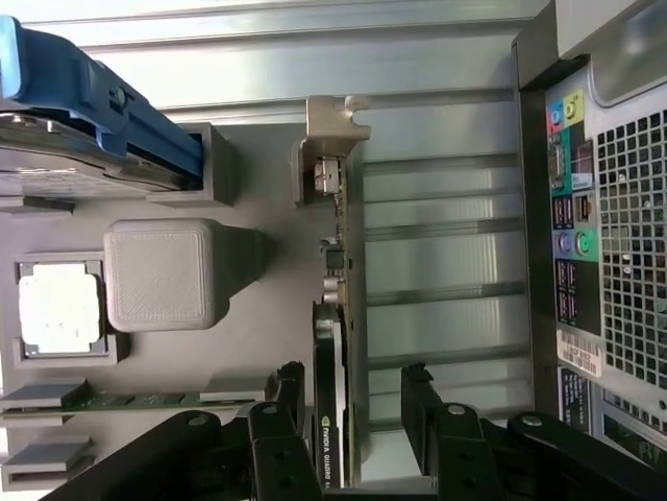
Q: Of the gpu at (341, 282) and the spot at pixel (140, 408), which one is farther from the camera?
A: the spot at pixel (140, 408)
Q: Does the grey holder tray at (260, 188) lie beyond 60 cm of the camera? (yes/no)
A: no
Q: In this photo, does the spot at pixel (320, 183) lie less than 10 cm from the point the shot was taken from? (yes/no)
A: no
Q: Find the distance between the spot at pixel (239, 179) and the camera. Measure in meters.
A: roughly 0.240 m
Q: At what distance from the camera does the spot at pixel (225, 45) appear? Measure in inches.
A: roughly 9.6 in
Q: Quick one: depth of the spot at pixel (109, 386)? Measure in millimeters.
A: roughly 243 mm
